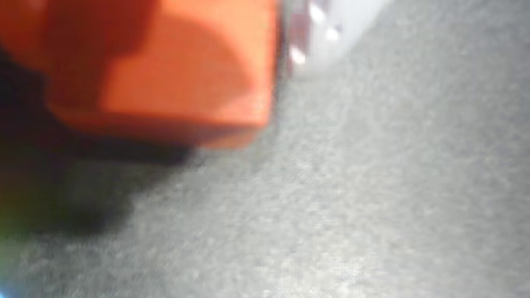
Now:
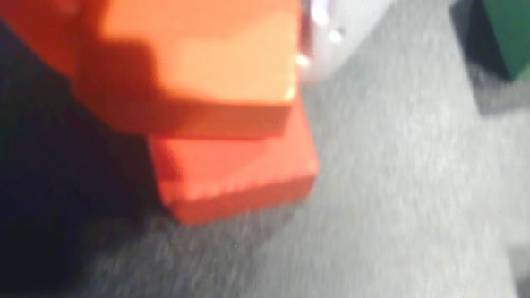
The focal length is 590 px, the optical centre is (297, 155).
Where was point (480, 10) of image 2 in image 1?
out of view
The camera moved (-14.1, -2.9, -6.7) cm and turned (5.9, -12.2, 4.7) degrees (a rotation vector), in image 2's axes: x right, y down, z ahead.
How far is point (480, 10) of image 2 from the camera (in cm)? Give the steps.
In image 1: out of view, so can't triangulate
Depth ≈ 8.0 cm
